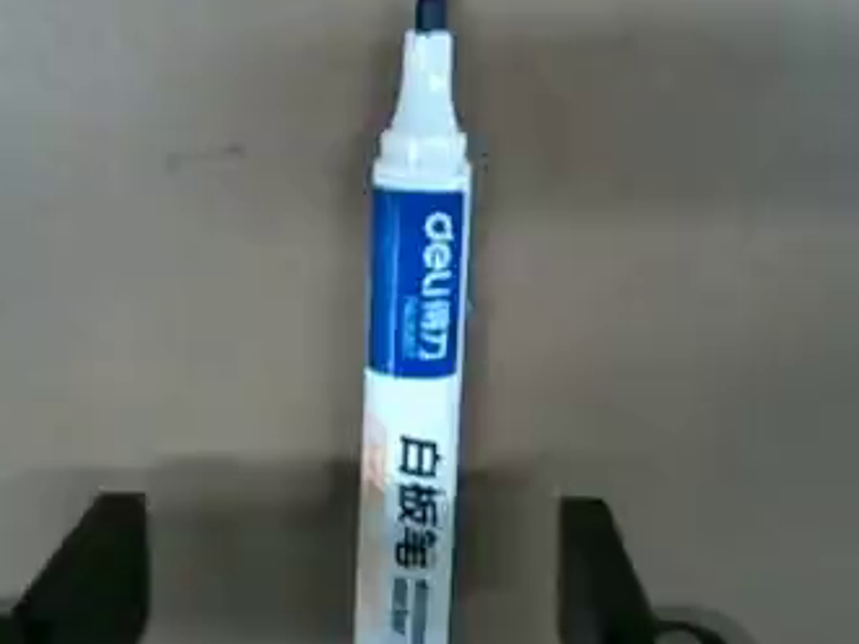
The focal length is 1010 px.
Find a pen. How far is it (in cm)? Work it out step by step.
Location: (411, 429)
Edge pixels: (364, 399), (462, 403)
Apparent size = √((462 − 364)² + (403 − 399)²) = 98 px
Physical size ≈ 1.5 cm
Distance from the camera = focal length × physical size / apparent size = 1010 × 1.5 / 98 = 15.5 cm
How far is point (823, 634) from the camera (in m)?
0.168
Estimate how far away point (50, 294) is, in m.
0.159
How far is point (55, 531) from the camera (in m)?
0.164
